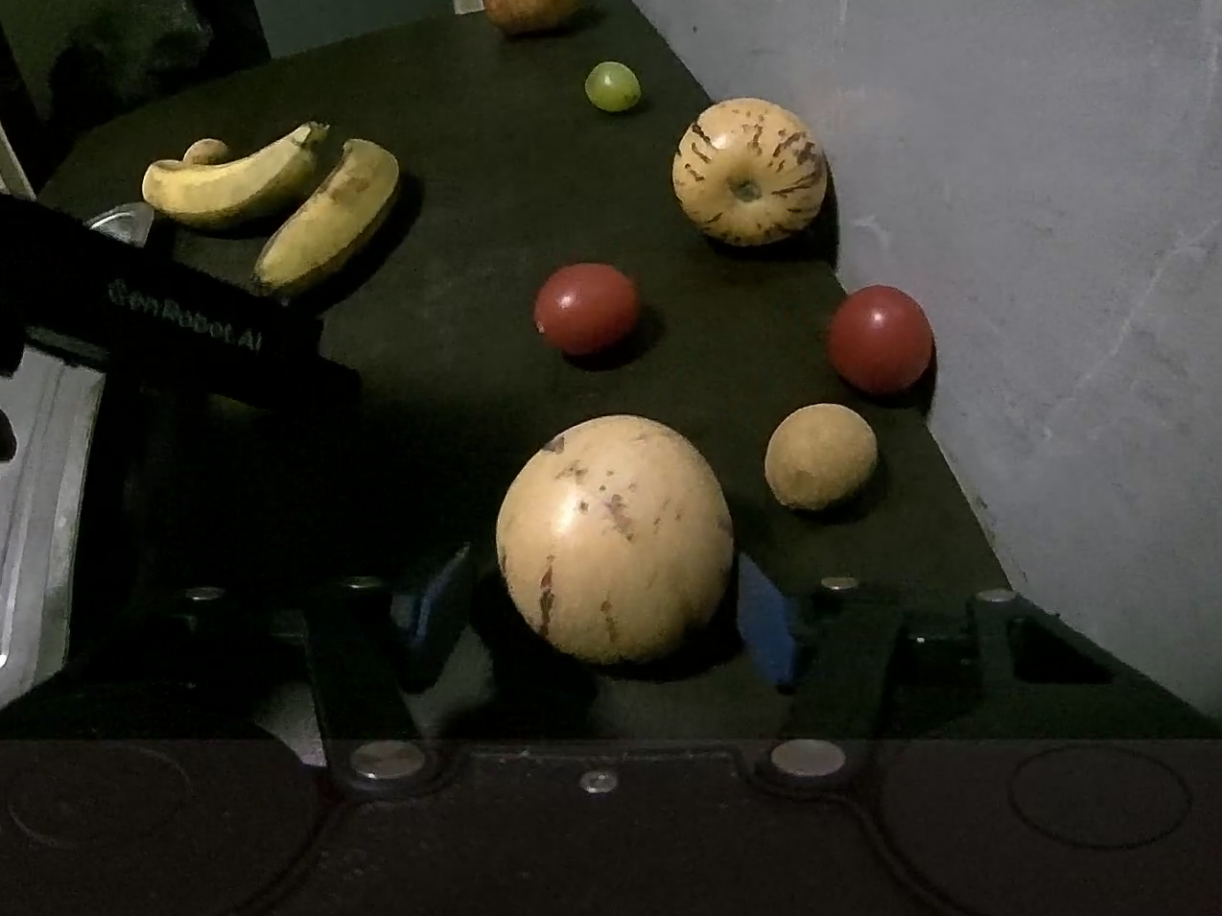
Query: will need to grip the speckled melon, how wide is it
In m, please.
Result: 0.049 meters
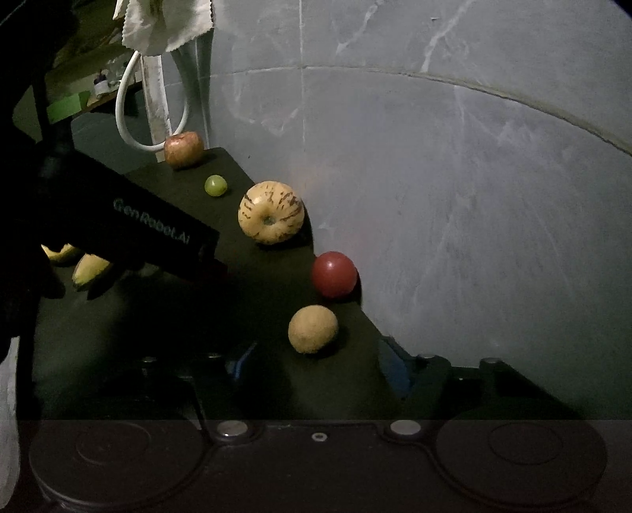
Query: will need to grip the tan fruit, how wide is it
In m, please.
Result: 0.029 meters
